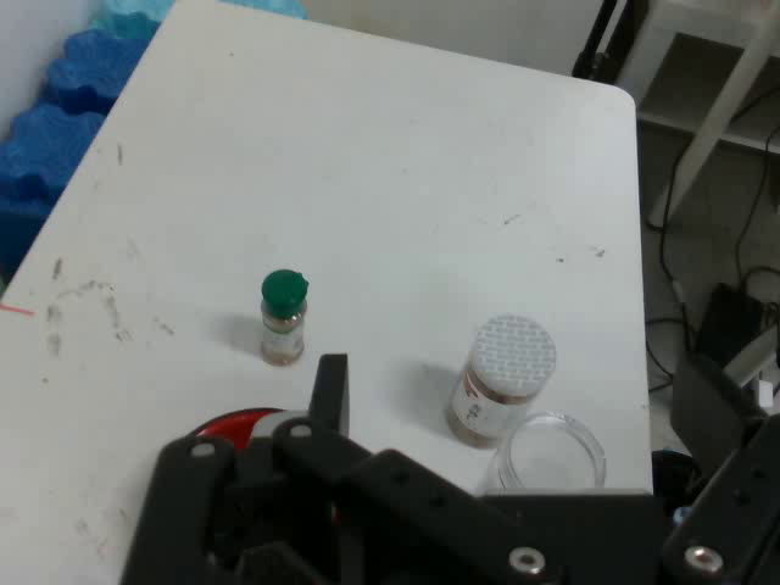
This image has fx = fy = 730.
Suppose a cable pulls the blue foam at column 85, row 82 and the spice bottle at column 285, row 287 toward the lens at the same speed. Does the blue foam arrive first? no
Of the statements the spice bottle at column 285, row 287 is nearer or the blue foam is nearer, regarding closeness to the lens, which one holds? the spice bottle is nearer
Seen from the camera, does reaching the blue foam from its right put the hand between the spice bottle at column 285, row 287 and the blue foam? yes
